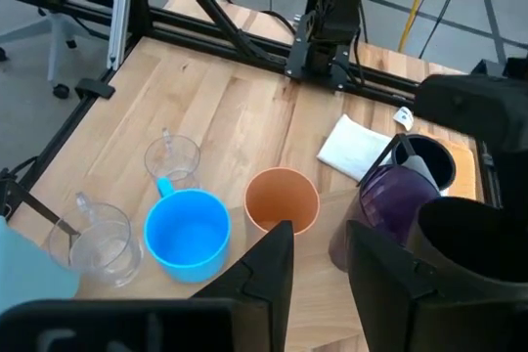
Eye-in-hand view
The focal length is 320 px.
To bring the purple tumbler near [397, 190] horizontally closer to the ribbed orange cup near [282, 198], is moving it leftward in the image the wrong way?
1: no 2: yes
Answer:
1: no
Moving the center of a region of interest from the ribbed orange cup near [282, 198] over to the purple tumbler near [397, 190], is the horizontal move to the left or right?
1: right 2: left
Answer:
1: right
